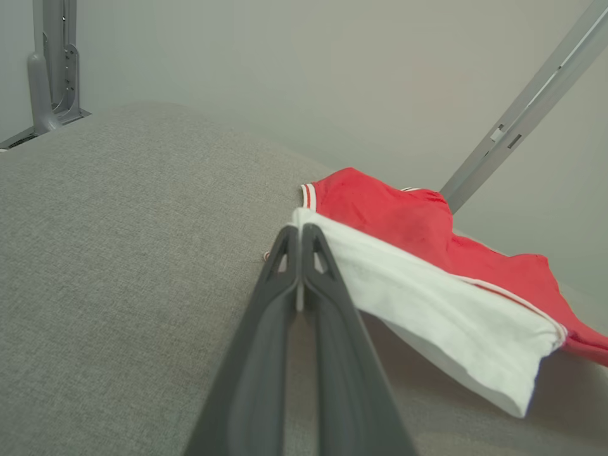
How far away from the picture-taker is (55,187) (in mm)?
247

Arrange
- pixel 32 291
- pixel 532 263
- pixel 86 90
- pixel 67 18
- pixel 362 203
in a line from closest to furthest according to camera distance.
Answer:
pixel 32 291 < pixel 362 203 < pixel 532 263 < pixel 67 18 < pixel 86 90

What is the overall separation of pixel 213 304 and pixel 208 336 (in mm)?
25

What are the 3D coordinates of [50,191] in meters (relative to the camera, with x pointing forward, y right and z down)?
(0.242, -0.211, -0.030)

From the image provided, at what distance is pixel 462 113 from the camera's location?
2.217 ft

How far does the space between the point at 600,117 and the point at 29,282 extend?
0.949 m

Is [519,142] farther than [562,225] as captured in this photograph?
No

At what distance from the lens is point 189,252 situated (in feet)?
0.814

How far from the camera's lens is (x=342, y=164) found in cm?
78.3

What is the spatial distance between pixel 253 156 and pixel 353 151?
415mm

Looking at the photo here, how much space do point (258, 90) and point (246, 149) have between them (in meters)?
0.365

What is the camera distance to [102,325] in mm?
188

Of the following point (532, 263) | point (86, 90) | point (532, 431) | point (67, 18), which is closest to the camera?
point (532, 431)

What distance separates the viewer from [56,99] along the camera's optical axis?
0.732m

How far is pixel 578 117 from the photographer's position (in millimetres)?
644

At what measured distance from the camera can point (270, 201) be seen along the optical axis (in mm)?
339

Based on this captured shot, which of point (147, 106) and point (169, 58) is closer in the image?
point (147, 106)

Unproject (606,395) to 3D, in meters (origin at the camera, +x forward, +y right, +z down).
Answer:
(0.341, 0.333, 0.185)

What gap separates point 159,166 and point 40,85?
578 mm

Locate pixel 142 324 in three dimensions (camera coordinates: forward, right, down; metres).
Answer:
(0.197, -0.105, 0.063)

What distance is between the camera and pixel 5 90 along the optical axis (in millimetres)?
550

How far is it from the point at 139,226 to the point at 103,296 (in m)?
0.067

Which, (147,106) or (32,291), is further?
(147,106)
